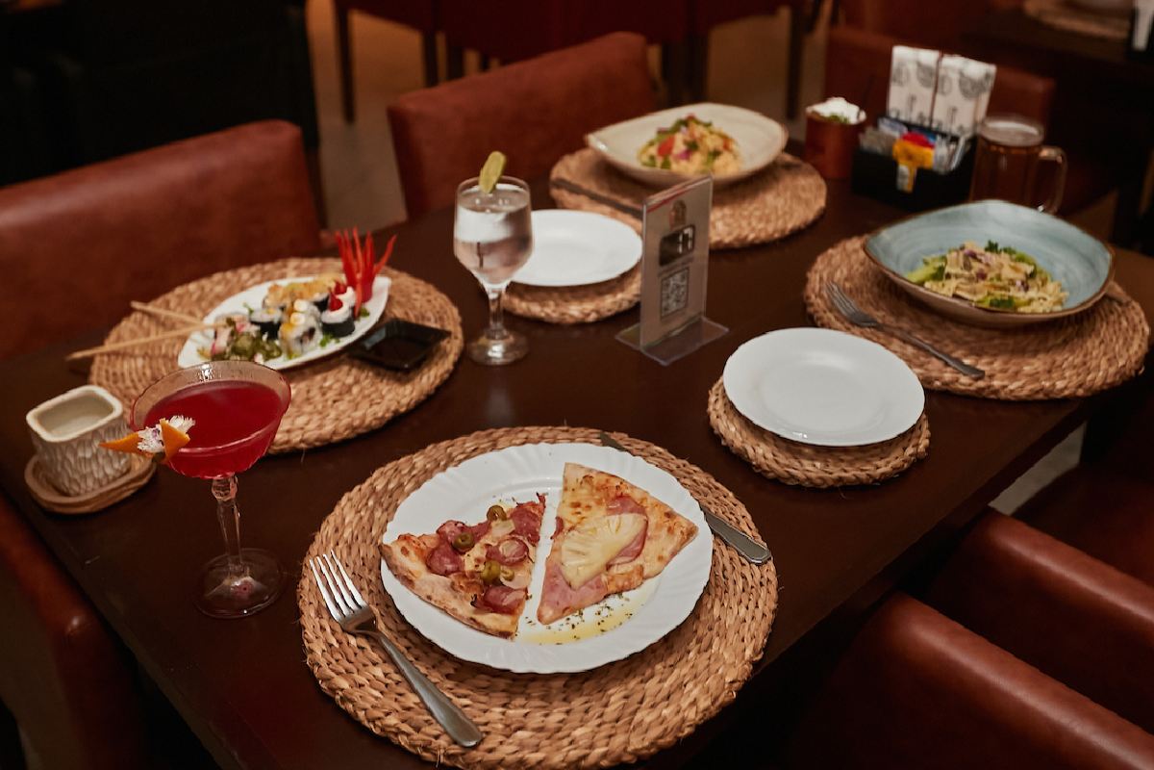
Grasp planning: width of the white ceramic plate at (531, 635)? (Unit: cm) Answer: Measured across, the white ceramic plate at (531, 635) comes to 25.2 centimeters.
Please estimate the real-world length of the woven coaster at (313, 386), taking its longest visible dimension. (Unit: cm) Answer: Tip to tip, the woven coaster at (313, 386) measures about 32.3 centimeters.
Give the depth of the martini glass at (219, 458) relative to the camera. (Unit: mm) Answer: The depth of the martini glass at (219, 458) is 1254 millimeters.
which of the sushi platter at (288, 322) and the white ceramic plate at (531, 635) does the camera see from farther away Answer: Between the sushi platter at (288, 322) and the white ceramic plate at (531, 635), the object deeper in the scene is the sushi platter.
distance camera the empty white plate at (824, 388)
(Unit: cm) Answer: The camera is separated from the empty white plate at (824, 388) by 151.1 centimeters.
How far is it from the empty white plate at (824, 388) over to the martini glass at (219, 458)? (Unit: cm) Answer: From the empty white plate at (824, 388) to the martini glass at (219, 458) it is 56.6 centimeters.
